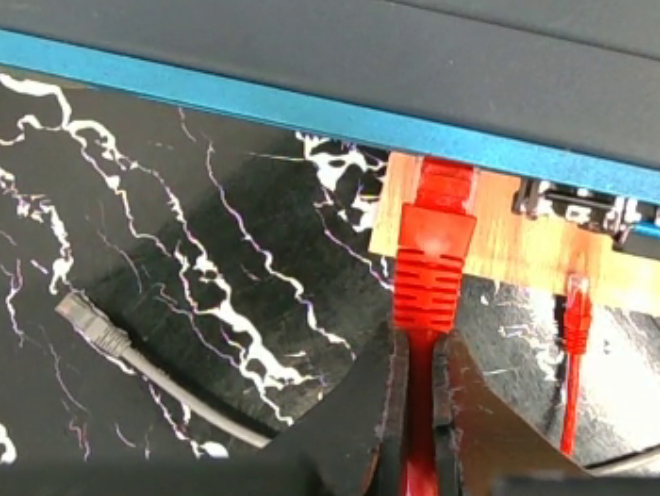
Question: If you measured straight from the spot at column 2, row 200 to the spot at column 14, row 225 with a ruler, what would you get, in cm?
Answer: 1.5 centimeters.

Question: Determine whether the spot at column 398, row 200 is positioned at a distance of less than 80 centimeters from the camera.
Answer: Yes.

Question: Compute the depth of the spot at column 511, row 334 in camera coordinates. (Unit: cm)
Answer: 40.4 centimeters.

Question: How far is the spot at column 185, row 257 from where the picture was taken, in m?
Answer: 0.429 meters.

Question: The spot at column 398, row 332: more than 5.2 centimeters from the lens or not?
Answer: Yes.

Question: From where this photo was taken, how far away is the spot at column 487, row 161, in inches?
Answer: 4.4 inches.

